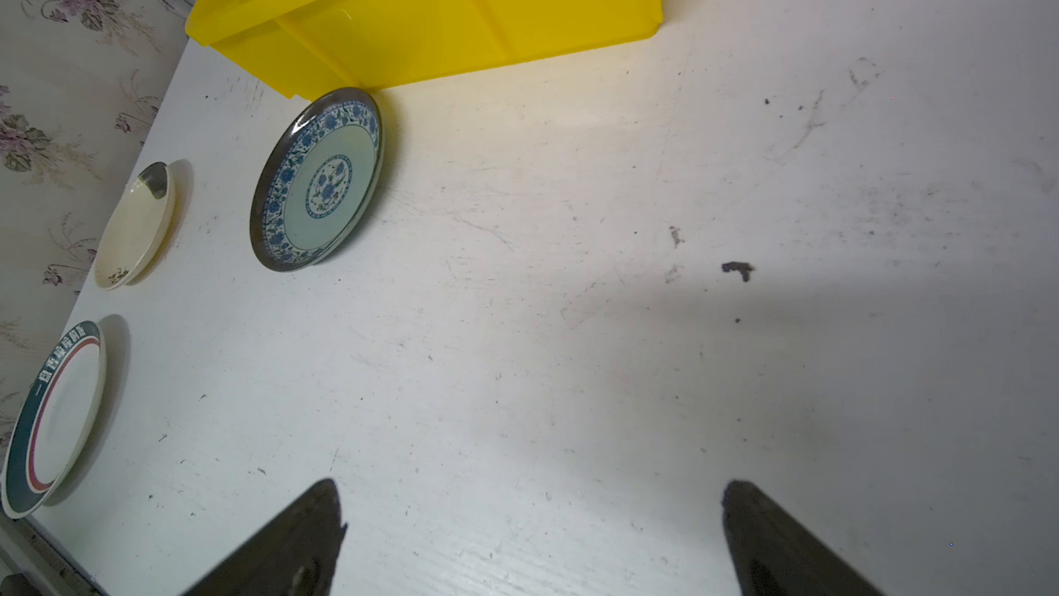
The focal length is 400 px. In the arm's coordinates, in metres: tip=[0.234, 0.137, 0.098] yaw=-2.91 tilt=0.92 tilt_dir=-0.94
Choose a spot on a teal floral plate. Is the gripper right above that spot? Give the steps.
Teal floral plate: pixel (317, 179)
Spot straight below the gripper: (619, 471)
Error right in the image ≈ -0.239 m
Error up in the image ≈ 0.204 m
Image right, in the arm's axes = (cos(yaw), sin(yaw)) = (cos(-2.91), sin(-2.91)) = (-0.973, -0.230)
Image up, in the arm's axes = (-sin(yaw), cos(yaw)) = (0.230, -0.973)
Move = error right × image right + error up × image up = -0.239 × (-0.973, -0.230) + 0.204 × (0.230, -0.973) = (0.279, -0.144) m
New position = tip + move = (0.234, 0.137) + (0.279, -0.144) = (0.513, -0.007) m
Length of the move = √(0.279² + (-0.144)²) = 0.314 m
Lined up (within 0.02 m)? 0.314 ≥ 0.02, so no
